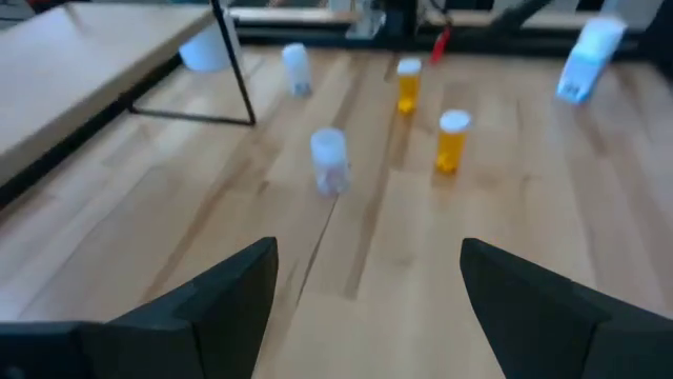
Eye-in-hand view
Prompt: Does nudging the small white-capped bottle at column 330, row 167 toward the right edge of the picture mean closing in on the orange medicine bottle at column 456, row 119 sideways?
Response: yes

Prompt: To wedge a folded napkin into the gap between the orange medicine bottle at column 456, row 119 and the small white-capped bottle at column 330, row 167, which side of the small white-capped bottle at column 330, row 167 should it go against, from the camera's view: right or left?
Response: right

